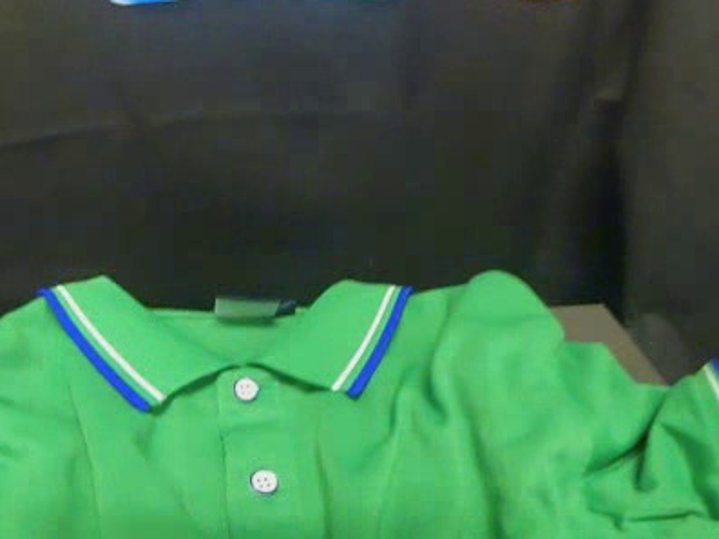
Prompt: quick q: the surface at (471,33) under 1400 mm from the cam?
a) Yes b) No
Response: a

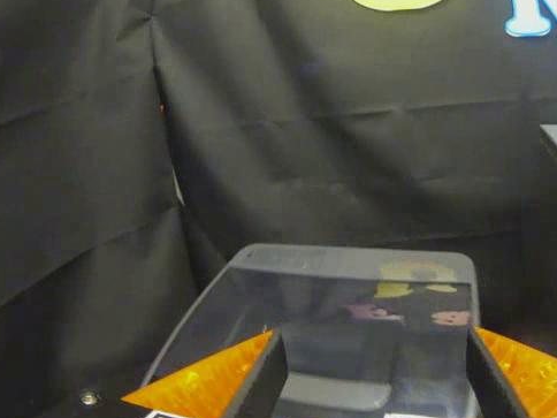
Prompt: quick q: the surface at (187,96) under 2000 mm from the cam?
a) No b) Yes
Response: b

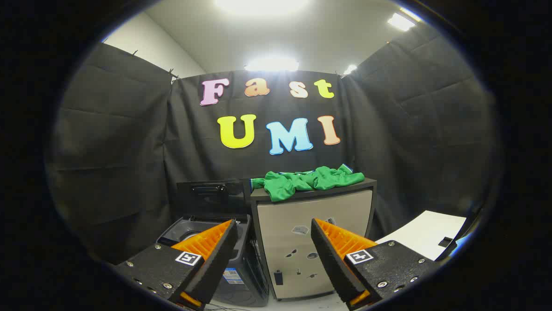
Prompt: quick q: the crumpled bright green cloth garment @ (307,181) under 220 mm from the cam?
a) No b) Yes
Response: a

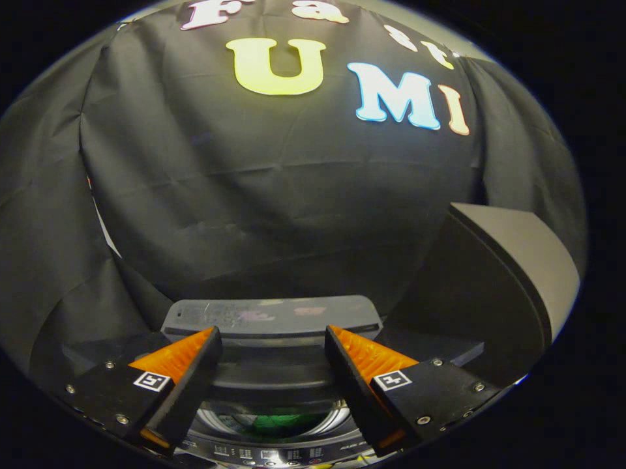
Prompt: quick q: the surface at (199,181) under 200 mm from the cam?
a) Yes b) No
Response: b

